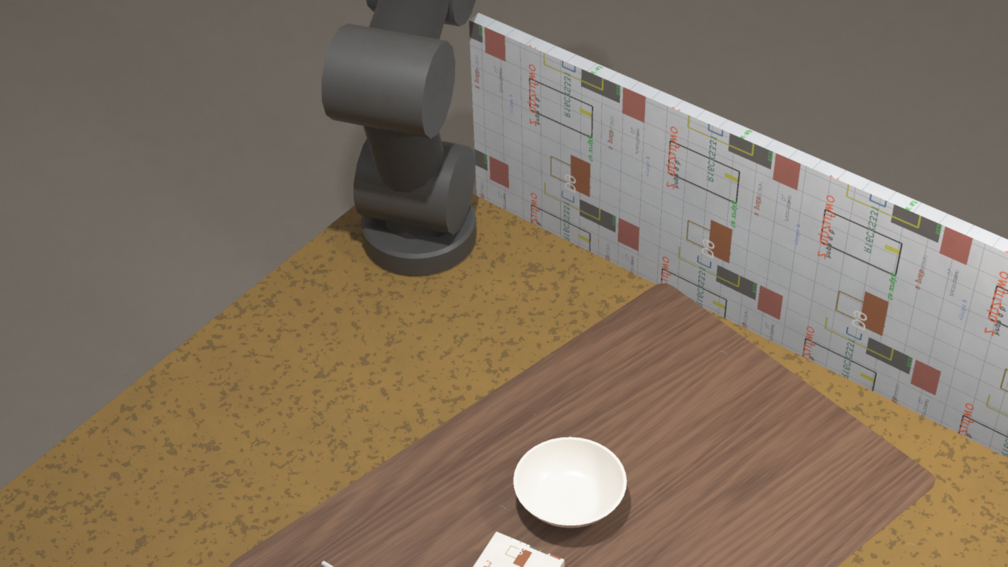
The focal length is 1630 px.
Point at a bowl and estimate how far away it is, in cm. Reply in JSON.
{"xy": [569, 481], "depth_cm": 170.6}
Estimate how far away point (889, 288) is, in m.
1.898
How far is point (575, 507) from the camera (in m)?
1.682
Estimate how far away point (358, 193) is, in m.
1.898
